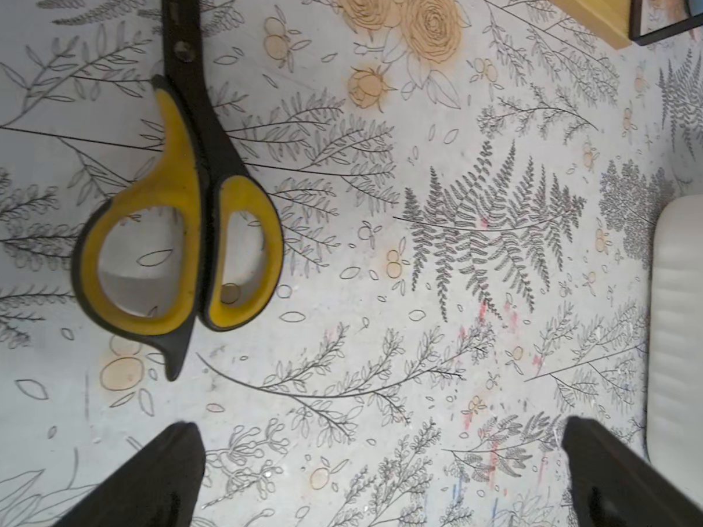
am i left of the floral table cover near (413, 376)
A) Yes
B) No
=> A
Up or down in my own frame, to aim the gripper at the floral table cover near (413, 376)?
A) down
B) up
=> A
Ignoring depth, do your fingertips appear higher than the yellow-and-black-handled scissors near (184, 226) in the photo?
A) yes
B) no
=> B
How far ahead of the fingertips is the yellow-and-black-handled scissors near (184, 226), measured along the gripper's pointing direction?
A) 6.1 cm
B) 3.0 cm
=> A
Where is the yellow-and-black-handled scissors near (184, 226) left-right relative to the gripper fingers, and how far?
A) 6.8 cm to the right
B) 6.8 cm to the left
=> B
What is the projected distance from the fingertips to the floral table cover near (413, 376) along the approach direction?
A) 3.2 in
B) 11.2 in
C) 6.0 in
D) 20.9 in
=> A
